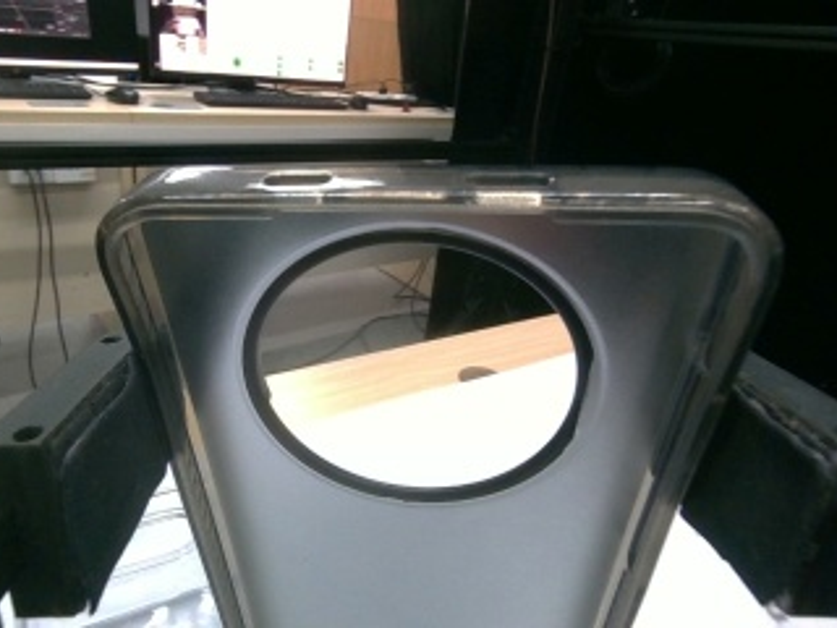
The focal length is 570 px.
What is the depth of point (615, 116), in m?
1.462
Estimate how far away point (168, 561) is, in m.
0.292
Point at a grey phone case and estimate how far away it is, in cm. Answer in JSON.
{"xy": [521, 548], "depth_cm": 8.6}
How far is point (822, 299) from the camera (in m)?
1.151
